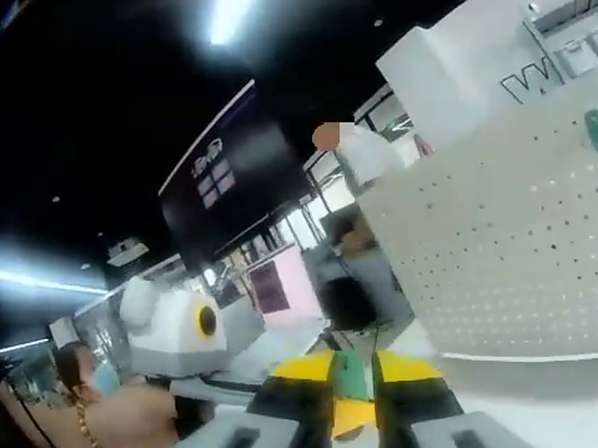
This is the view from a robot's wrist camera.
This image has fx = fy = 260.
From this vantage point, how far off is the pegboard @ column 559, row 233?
Roughly 0.187 m
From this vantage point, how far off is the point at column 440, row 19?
Roughly 1.941 m
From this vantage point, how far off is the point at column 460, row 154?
Roughly 0.270 m
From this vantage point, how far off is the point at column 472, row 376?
Roughly 0.327 m
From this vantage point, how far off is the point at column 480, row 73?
Roughly 1.848 m
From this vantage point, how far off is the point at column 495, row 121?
Roughly 0.215 m
